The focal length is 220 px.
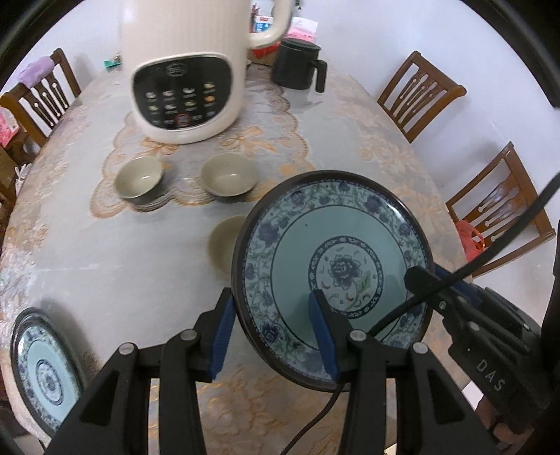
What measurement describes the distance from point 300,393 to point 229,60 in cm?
33.6

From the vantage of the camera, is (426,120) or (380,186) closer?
(380,186)

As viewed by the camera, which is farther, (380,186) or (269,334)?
(380,186)

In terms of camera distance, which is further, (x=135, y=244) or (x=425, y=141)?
(x=425, y=141)

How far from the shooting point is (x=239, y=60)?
178mm

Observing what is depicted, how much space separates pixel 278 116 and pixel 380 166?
0.18m

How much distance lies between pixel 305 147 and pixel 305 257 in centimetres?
20.7

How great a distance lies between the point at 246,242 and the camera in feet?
0.41

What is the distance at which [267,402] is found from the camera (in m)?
0.15

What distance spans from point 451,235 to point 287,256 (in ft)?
1.08

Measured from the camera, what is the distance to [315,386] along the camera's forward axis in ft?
0.33

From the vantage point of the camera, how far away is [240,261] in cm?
11.9

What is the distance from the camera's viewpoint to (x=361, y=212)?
147 millimetres

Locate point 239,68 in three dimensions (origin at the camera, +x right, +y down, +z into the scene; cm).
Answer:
(-3.6, -19.8, 18.9)

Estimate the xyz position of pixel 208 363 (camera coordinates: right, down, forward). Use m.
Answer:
(-0.022, 0.044, 0.065)

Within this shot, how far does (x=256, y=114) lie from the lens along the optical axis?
0.991 ft

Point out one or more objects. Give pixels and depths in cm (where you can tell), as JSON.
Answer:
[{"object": "blue floral plate", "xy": [333, 276], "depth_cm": 13.3}, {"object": "lace-covered table", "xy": [104, 265]}, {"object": "tall cream appliance", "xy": [182, 70], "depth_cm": 14.6}]

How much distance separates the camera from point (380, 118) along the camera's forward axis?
0.38 m
